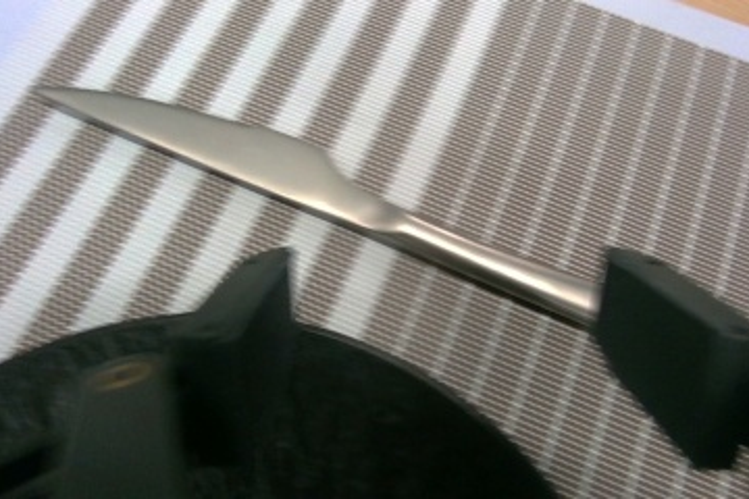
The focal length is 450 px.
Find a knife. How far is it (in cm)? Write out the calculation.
Position in the image: (275, 163)
Endpoints: (312, 211), (332, 161)
Size in pixels = sqrt((332 - 312)**2 + (211 - 161)**2) = 54 px
Physical size ~ 1.8 cm
Depth = focal length * physical size / size in pixels = 450 * 1.8 / 54 = 15.0 cm
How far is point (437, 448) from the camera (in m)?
0.111
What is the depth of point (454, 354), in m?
0.136
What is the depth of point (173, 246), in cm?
13.9
